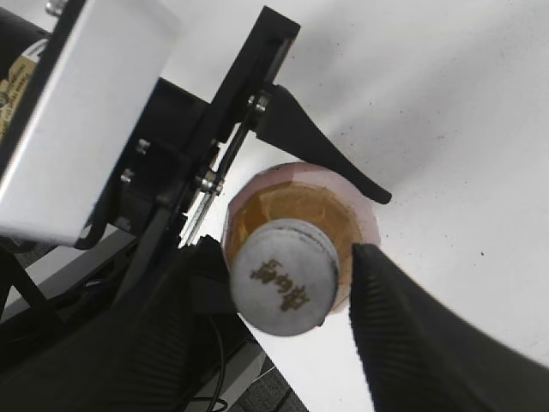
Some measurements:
Distance of the surface at (231, 359) from the lens?

0.803 m

Which of the surface at (384, 251) and the surface at (351, 176) is at the greater distance from the camera?

the surface at (384, 251)

Can you tell me whether the surface at (472, 312) or the surface at (217, 95) is closer to the camera?

the surface at (217, 95)

What is the depth value of the surface at (416, 160)?

0.306 m

Checking: how far is the surface at (326, 165) from my camera right now?

0.191 m

What is the Euclidean distance between the surface at (384, 251) and the surface at (231, 359)?

0.583 m

